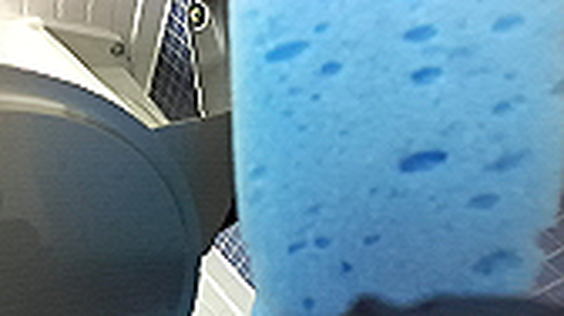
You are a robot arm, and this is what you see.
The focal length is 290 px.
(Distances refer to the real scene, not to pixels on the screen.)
Q: Can you estimate how far pixel [119, 18] is from pixel [129, 55]?
A: 110 mm
Q: What depth does the camera see pixel [95, 28] at?
A: 853 mm
Q: Is pixel [88, 42] set back farther from the camera than pixel [213, 95]? Answer yes or no.
A: Yes
